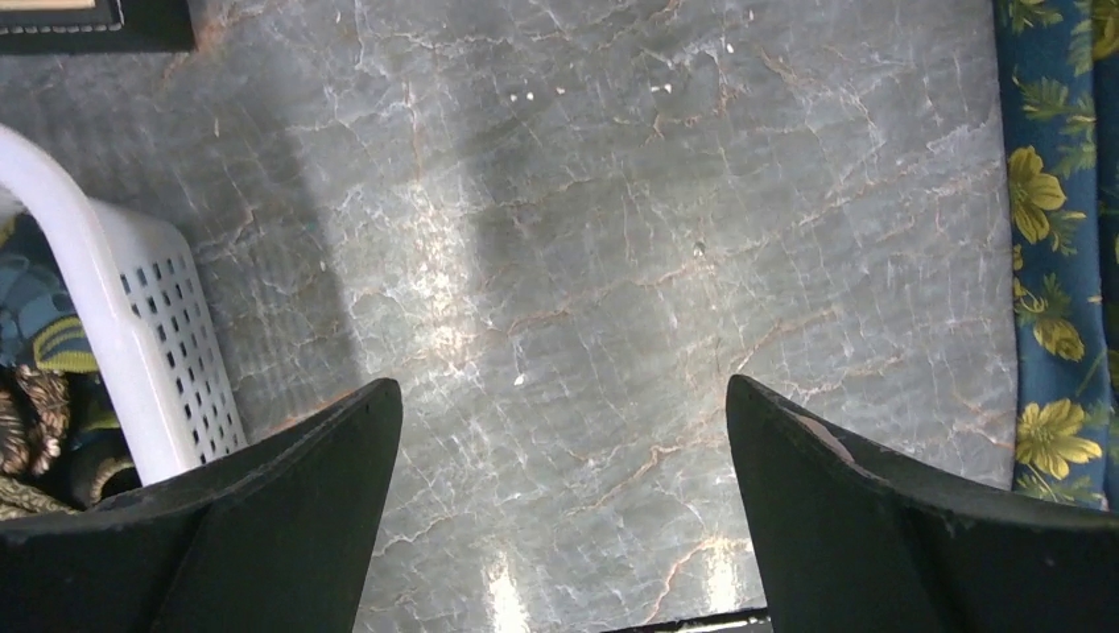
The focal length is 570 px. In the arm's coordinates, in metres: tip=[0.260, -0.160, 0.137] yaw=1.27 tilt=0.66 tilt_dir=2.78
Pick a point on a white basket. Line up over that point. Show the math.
White basket: pixel (165, 401)
Going straight down, the gripper lands at: (550, 299)
Error right in the picture ≈ -0.118 m
Error up in the picture ≈ -0.009 m
Picture right, in the arm's axes = (cos(yaw), sin(yaw)) = (cos(1.27), sin(1.27)) = (0.296, 0.955)
Picture up, in the arm's axes = (-sin(yaw), cos(yaw)) = (-0.955, 0.296)
Move = error right * picture right + error up * picture up = -0.118 * (0.296, 0.955) + (-0.009) * (-0.955, 0.296) = (-0.026, -0.115) m
New position = tip + move = (0.260, -0.160) + (-0.026, -0.115) = (0.234, -0.275) m
Length of the move = sqrt((-0.026)^2 + (-0.115)^2) = 0.118 m
Lined up already (within 0.02 m)? 0.118 >= 0.02, so no
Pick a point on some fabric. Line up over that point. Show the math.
Fabric: pixel (1055, 33)
Going straight down, the gripper lands at: (550, 299)
Error right in the picture ≈ 0.206 m
Error up in the picture ≈ 0.112 m
Picture right, in the arm's axes = (cos(yaw), sin(yaw)) = (cos(1.27), sin(1.27)) = (0.296, 0.955)
Picture up, in the arm's axes = (-sin(yaw), cos(yaw)) = (-0.955, 0.296)
Move = error right * picture right + error up * picture up = 0.206 * (0.296, 0.955) + 0.112 * (-0.955, 0.296) = (-0.046, 0.230) m
New position = tip + move = (0.260, -0.160) + (-0.046, 0.230) = (0.214, 0.070) m
Length of the move = sqrt((-0.046)^2 + 0.230^2) = 0.235 m
Lined up already (within 0.02 m)? 0.235 >= 0.02, so no
